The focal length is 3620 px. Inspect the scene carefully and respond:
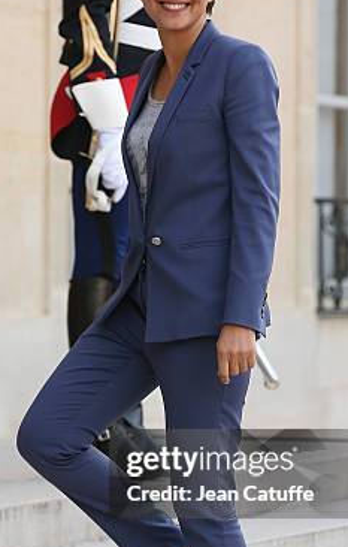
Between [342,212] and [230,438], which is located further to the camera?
[342,212]

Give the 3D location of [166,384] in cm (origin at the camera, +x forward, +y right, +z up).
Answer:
(770, -2, -24)

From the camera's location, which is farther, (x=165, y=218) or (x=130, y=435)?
(x=130, y=435)

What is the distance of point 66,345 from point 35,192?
722 mm

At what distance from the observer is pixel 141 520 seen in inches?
313

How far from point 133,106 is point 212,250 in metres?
0.51

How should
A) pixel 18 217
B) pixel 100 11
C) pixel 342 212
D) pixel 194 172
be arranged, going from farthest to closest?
1. pixel 342 212
2. pixel 18 217
3. pixel 100 11
4. pixel 194 172

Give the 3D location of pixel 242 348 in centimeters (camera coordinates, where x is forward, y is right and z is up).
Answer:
(750, 14, -16)

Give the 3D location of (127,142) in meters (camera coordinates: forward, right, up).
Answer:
(7.99, -0.10, 0.29)

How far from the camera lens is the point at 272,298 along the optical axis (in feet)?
63.3

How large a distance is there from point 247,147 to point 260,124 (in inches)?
2.2

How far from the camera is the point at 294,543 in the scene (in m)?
11.1

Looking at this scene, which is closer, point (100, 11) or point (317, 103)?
point (100, 11)

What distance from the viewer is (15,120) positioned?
1618 centimetres

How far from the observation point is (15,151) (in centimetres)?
1625

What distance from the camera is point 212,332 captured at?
7607 millimetres

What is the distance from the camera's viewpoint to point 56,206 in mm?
16732

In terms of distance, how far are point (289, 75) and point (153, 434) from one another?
8140 millimetres

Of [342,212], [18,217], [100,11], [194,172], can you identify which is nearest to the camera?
[194,172]

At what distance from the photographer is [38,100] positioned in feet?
53.8

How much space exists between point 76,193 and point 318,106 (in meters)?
10.5

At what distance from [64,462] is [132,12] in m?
3.20

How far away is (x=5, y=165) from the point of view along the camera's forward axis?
16.2m
